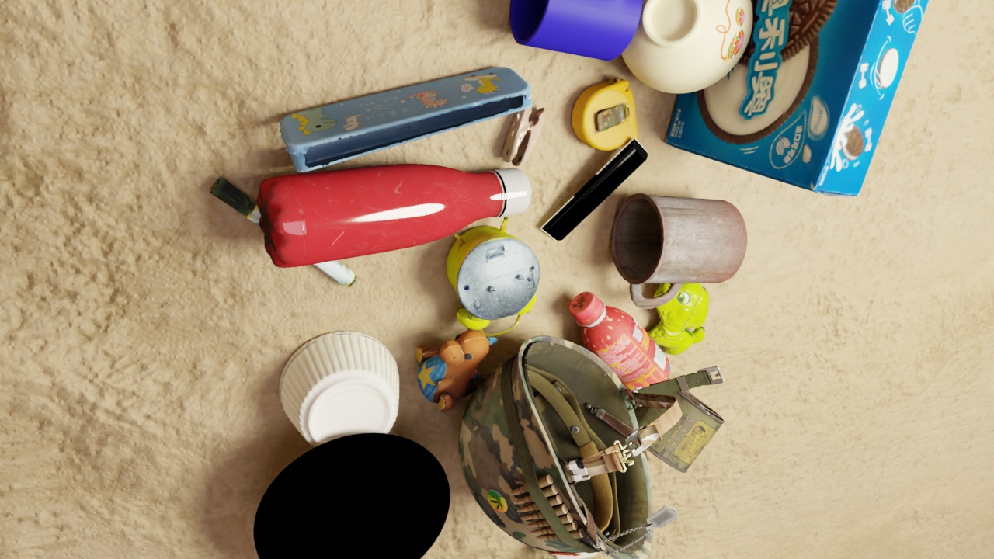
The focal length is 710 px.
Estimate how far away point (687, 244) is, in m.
0.68
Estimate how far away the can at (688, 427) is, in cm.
81.1
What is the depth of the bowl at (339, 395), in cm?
66.7
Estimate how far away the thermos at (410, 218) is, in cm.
61.3
